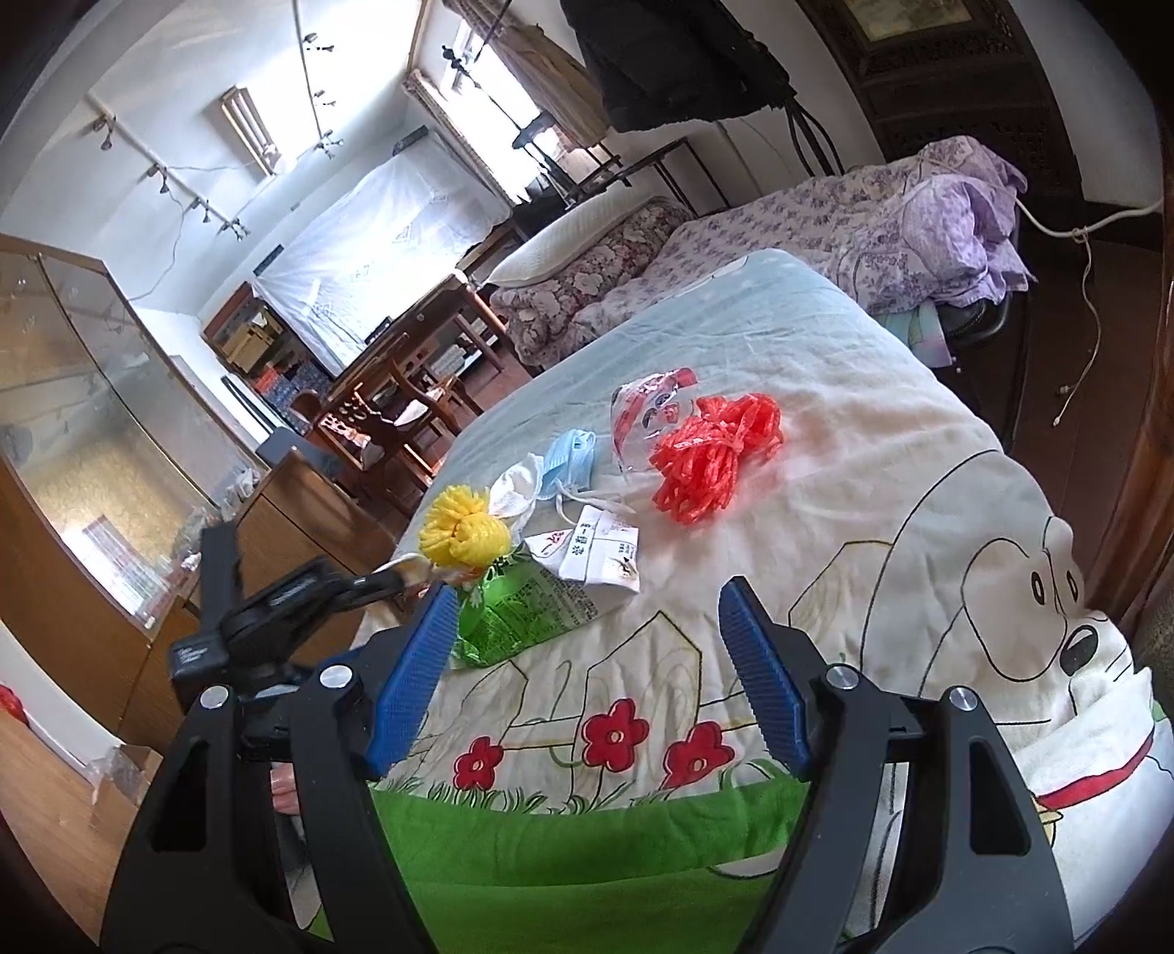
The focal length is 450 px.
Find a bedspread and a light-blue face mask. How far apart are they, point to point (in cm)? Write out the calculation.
Bedspread: pixel (902, 233), depth ≈ 43.8 cm
Light-blue face mask: pixel (569, 461), depth ≈ 29.5 cm
Difference across the image ≈ 53.6 cm
Depth difference = 43.8 − 29.5 = 14.3 cm
Straight-line distance = √(difference across the image² + depth difference²) = √(53.6² + 14.3²) = 55.5 cm
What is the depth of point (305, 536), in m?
1.12
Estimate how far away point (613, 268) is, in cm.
146.8
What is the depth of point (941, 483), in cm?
13.5
